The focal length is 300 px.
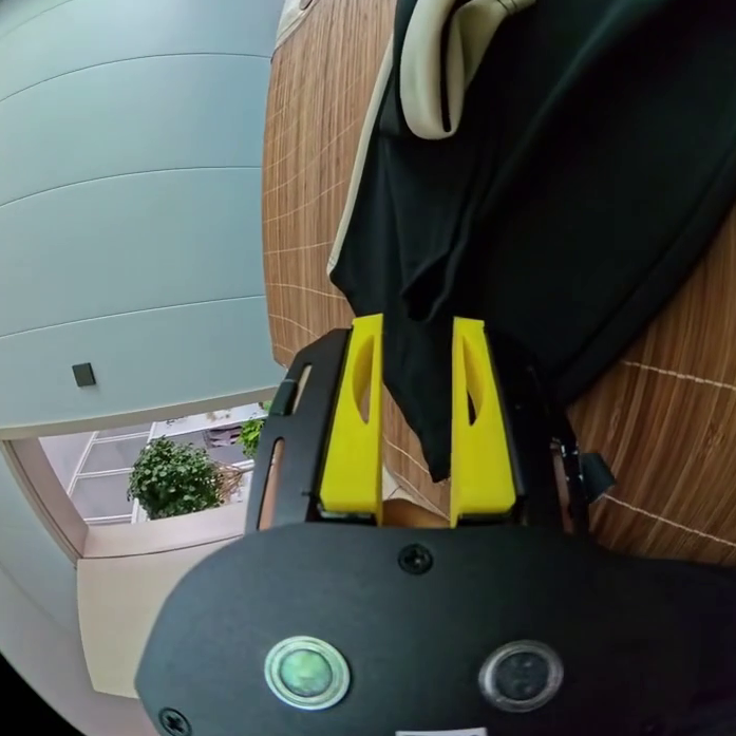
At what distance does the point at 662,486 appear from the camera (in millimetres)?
102

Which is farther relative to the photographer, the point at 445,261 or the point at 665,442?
the point at 445,261

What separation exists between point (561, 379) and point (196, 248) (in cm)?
161.8

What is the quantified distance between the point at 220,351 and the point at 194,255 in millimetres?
509

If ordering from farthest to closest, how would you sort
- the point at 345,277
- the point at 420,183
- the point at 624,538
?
the point at 345,277
the point at 420,183
the point at 624,538

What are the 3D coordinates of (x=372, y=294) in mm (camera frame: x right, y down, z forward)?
(3, -80, 320)

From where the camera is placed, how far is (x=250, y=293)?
1.512 meters

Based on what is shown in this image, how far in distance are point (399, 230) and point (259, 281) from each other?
4.665 feet

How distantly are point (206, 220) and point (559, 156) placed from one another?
160.3cm

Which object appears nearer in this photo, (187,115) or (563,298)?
(563,298)

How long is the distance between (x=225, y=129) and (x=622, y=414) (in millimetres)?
1788

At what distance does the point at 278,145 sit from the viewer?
59.6 cm

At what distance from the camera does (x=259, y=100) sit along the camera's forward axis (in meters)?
1.113

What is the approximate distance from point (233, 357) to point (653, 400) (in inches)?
67.15

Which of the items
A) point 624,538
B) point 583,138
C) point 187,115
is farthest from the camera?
point 187,115

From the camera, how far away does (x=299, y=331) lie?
2.145 feet

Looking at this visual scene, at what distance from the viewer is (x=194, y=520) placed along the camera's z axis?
6.277 feet

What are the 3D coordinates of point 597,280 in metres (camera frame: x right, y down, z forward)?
(0.110, -0.040, 0.112)

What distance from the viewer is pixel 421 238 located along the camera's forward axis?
218mm

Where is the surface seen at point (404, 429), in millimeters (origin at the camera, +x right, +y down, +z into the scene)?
(40, 70, 335)

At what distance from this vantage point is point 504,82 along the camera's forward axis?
0.113 metres

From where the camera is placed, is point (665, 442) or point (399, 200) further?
point (399, 200)

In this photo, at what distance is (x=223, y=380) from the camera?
1567mm
